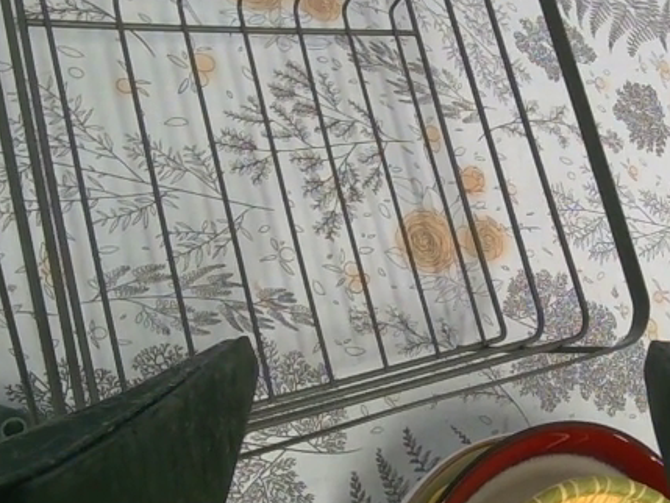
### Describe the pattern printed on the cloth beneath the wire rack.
Flowers, leaves and sprigs

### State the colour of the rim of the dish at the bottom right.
The rim of the dish is red.

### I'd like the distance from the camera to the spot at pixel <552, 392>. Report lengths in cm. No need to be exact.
40

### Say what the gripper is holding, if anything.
The gripper isn't holding anything; its jaws are open.

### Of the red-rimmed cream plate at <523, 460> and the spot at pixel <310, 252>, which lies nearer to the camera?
red-rimmed cream plate at <523, 460>

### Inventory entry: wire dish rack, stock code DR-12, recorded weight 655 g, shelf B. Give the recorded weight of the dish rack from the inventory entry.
655 g

